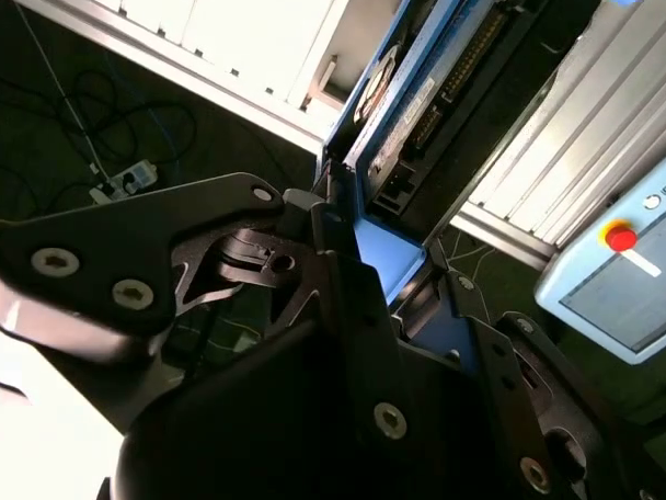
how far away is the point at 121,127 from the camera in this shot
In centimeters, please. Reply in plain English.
The point at 121,127 has a depth from the camera of 127.9 cm.
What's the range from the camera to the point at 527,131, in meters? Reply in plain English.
Measured from the camera, the point at 527,131 is 0.472 m away.
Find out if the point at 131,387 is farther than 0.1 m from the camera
no
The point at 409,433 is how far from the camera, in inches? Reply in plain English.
Seen from the camera, the point at 409,433 lies at a depth of 2.6 in.
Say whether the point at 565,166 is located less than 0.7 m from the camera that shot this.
yes
